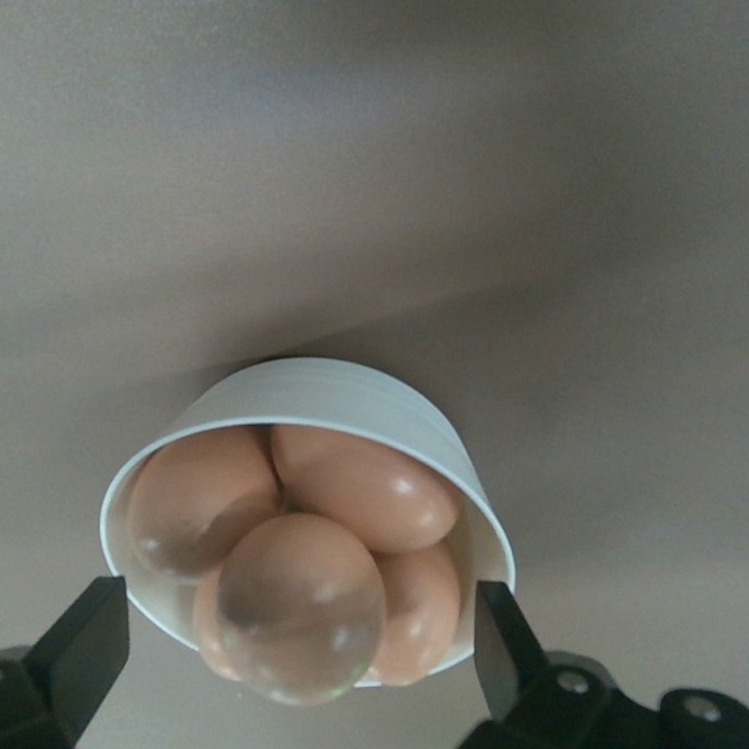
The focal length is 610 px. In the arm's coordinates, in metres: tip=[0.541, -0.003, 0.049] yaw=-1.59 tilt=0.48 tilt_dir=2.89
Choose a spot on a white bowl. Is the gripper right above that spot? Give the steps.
White bowl: at (331, 394)
Where the gripper would land: (307, 596)
Gap right in the image ≈ 0.005 m
Gap up in the image ≈ 0.052 m
Image right, in the arm's axes = (cos(yaw), sin(yaw)) = (cos(-1.59), sin(-1.59)) = (-0.019, -1.000)
Image up, in the arm's axes = (-sin(yaw), cos(yaw)) = (1.000, -0.019)
Move = gap right · image right + gap up · image up = 0.005 · (-0.019, -1.000) + 0.052 · (1.000, -0.019) = (0.052, -0.006) m
New position = tip + move = (0.541, -0.003) + (0.052, -0.006) = (0.593, -0.009) m
Distance to move = √(0.052² + (-0.006)²) = 0.052 m
Lined up (within 0.02 m)? 0.052 ≥ 0.02, so no
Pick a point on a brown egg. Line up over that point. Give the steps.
Brown egg: at (345, 476)
Where the gripper would land: (307, 596)
Gap right in the image ≈ 0.010 m
Gap up in the image ≈ 0.035 m
Image right, in the arm's axes = (cos(yaw), sin(yaw)) = (cos(-1.59), sin(-1.59)) = (-0.019, -1.000)
Image up, in the arm's axes = (-sin(yaw), cos(yaw)) = (1.000, -0.019)
Move = gap right · image right + gap up · image up = 0.010 · (-0.019, -1.000) + 0.035 · (1.000, -0.019) = (0.035, -0.011) m
New position = tip + move = (0.541, -0.003) + (0.035, -0.011) = (0.576, -0.014) m
Distance to move = √(0.035² + (-0.011)²) = 0.037 m
Already lined up (within 0.02 m)? 0.037 ≥ 0.02, so no
